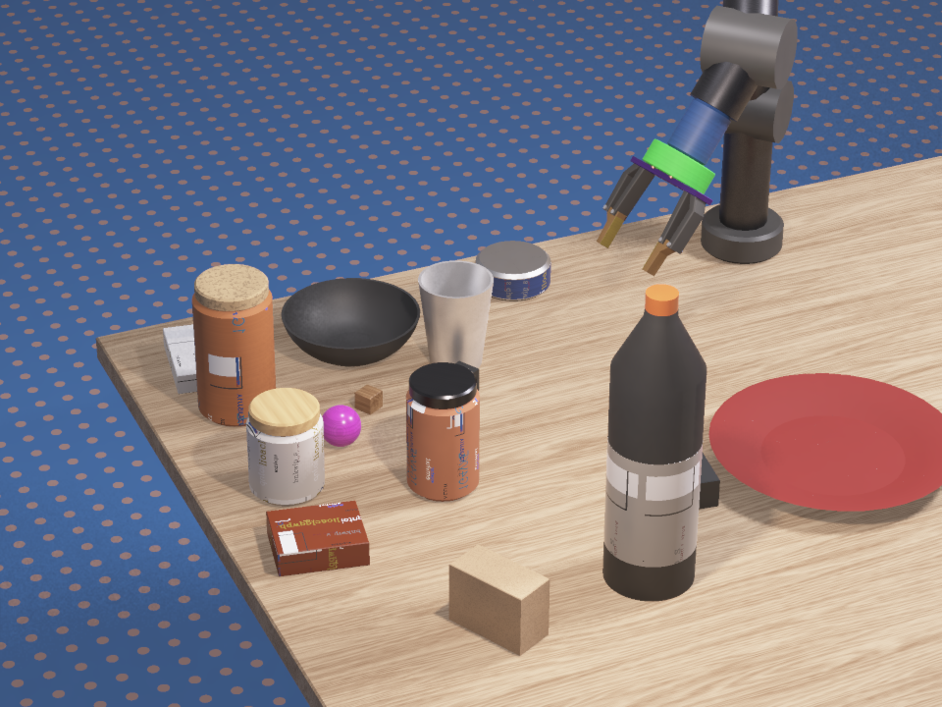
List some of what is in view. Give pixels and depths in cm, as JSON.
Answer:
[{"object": "jar", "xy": [286, 447], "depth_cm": 256.0}]

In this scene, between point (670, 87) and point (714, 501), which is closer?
point (714, 501)

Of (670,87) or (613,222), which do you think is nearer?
(613,222)

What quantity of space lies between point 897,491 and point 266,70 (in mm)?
2657

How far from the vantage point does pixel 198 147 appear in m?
4.768

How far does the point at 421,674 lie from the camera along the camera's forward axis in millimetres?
2379

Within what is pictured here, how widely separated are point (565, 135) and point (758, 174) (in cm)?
184.9

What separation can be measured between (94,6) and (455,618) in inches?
122.12

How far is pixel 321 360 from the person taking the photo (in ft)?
9.221

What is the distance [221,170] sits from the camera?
4693 millimetres

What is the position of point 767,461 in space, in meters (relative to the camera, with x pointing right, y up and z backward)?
(0.302, -0.109, -2.668)

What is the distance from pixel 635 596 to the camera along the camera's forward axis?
8.113ft

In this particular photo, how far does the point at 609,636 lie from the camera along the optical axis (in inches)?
95.53

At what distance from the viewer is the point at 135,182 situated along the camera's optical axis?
4653 mm

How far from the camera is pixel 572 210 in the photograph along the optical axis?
4.569 meters

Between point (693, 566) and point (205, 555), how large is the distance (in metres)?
1.350

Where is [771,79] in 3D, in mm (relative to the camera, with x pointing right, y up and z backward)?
(299, 272, -2606)

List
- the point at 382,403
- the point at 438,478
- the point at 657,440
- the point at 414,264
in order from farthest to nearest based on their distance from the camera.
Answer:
1. the point at 414,264
2. the point at 382,403
3. the point at 438,478
4. the point at 657,440
